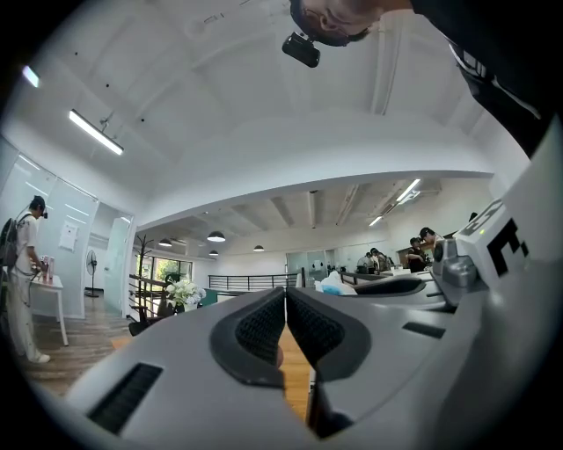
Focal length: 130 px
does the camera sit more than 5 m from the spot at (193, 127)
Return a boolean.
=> False
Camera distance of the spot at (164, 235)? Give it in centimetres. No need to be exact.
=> Approximately 492 cm.
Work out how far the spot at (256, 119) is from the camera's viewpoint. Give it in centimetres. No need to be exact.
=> Approximately 203 cm.
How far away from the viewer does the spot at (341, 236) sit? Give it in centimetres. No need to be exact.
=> Approximately 606 cm.
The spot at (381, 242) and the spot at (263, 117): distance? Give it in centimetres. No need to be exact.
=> Approximately 669 cm.
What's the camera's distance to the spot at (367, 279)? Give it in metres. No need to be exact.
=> Approximately 1.62 m.
